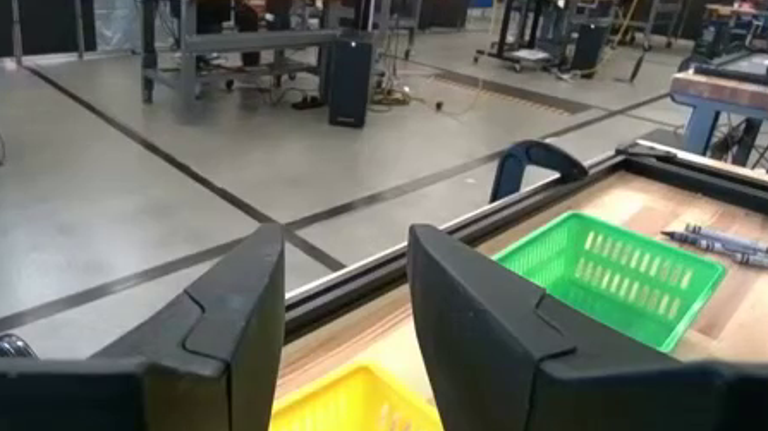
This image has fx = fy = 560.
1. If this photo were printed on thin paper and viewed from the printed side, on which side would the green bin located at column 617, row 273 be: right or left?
Right
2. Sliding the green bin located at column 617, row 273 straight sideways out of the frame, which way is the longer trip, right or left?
Left
